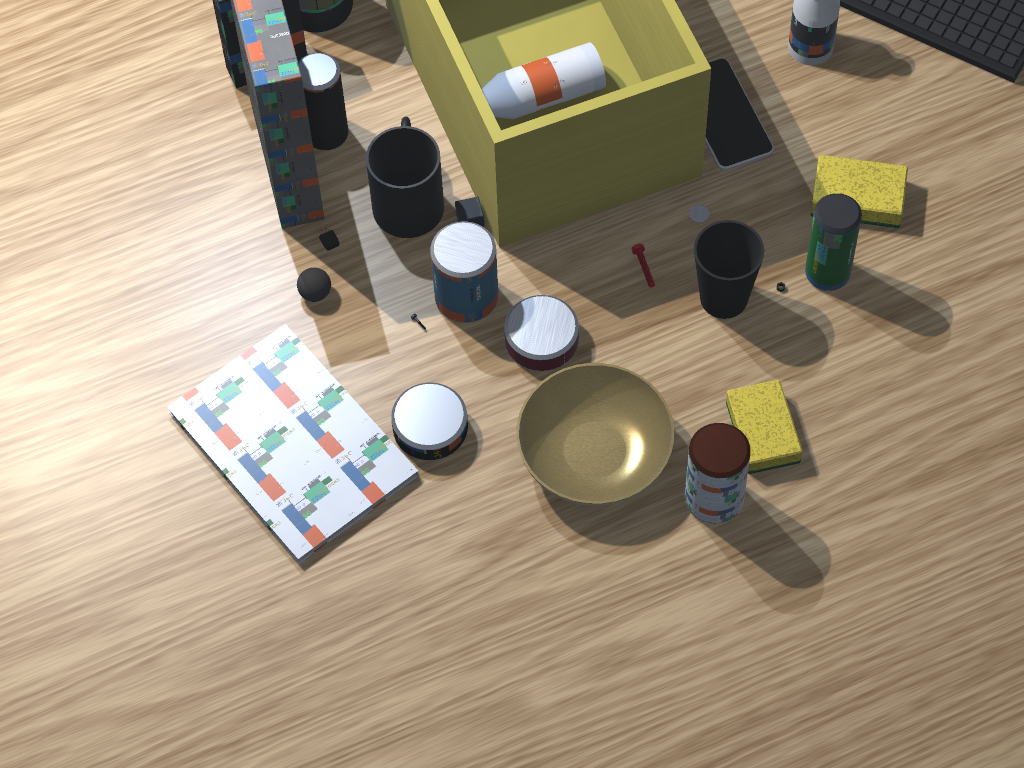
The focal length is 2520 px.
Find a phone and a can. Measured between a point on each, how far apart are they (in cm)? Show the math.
Phone: pixel (733, 121), depth ≈ 302.5 cm
Can: pixel (464, 271), depth ≈ 281.5 cm
Difference in the image plane ≈ 37.1 cm
Depth difference = 302.5 - 281.5 = 21.0 cm
Straight-line distance = √(difference in the image plane² + depth difference²) = √(37.1² + 21.0²) = 42.6 cm
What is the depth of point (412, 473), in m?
2.804
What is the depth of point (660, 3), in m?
2.861
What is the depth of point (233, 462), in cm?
281.5
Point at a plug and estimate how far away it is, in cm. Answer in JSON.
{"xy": [328, 237], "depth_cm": 295.8}
